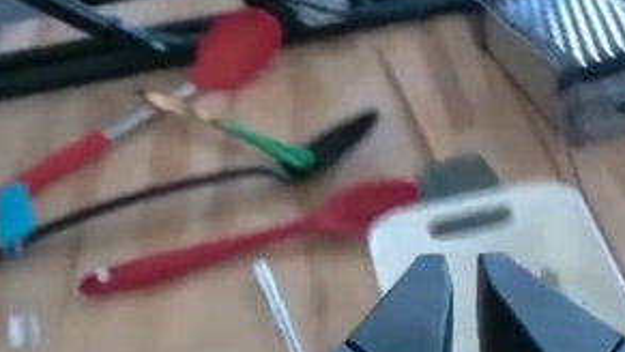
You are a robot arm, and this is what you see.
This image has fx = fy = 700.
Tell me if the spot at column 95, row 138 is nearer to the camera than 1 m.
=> yes
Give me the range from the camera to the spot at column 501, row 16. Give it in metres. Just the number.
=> 0.653
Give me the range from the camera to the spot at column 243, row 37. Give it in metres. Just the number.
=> 0.748
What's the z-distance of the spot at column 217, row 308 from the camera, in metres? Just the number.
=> 0.528
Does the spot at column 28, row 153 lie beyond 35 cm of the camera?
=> yes
